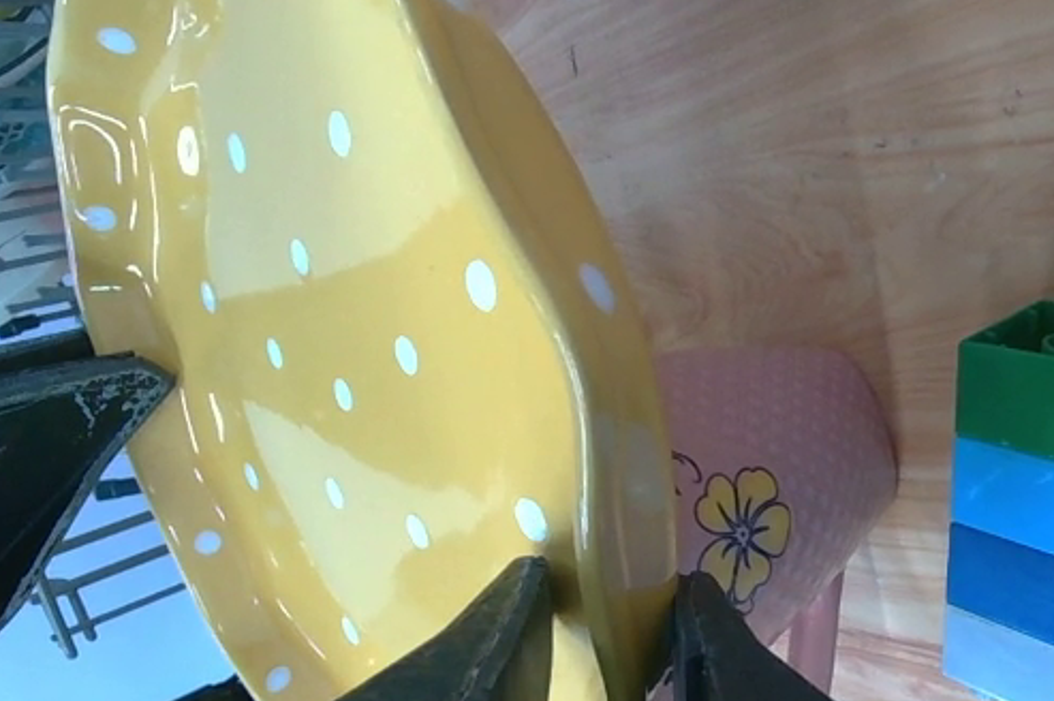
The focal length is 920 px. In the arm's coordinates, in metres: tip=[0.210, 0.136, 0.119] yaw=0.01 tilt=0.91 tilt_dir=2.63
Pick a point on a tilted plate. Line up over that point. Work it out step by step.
Tilted plate: at (328, 323)
Where the gripper would land: (719, 523)
Gap right in the image ≈ -0.072 m
Gap up in the image ≈ 0.029 m
Image right, in the arm's axes = (cos(yaw), sin(yaw)) = (cos(0.01), sin(0.01)) = (1.000, 0.010)
Image up, in the arm's axes = (-sin(yaw), cos(yaw)) = (-0.010, 1.000)
Move = gap right × image right + gap up × image up = -0.072 × (1.000, 0.010) + 0.029 × (-0.010, 1.000) = (-0.072, 0.028) m
New position = tip + move = (0.210, 0.136) + (-0.072, 0.028) = (0.138, 0.164) m
Distance to move = √((-0.072)² + 0.028²) = 0.077 m
Already lined up (within 0.02 m)? 0.077 ≥ 0.02, so no
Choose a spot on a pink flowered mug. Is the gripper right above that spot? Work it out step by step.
Pink flowered mug: at (755, 496)
Where the gripper would land: (719, 523)
Gap right in the image ≈ -0.006 m (measured parallel to the ground, though from here the point appears right of the landing spot)
Gap up in the image ≈ -0.003 m
Image right, in the arm's axes = (cos(yaw), sin(yaw)) = (cos(0.01), sin(0.01)) = (1.000, 0.010)
Image up, in the arm's axes = (-sin(yaw), cos(yaw)) = (-0.010, 1.000)
Move = gap right × image right + gap up × image up = -0.006 × (1.000, 0.010) + (-0.003) × (-0.010, 1.000) = (-0.006, -0.003) m
New position = tip + move = (0.210, 0.136) + (-0.006, -0.003) = (0.204, 0.133) m
Distance to move = √((-0.006)² + (-0.003)²) = 0.007 m
Lined up (within 0.02 m)? 0.007 < 0.02, so yes
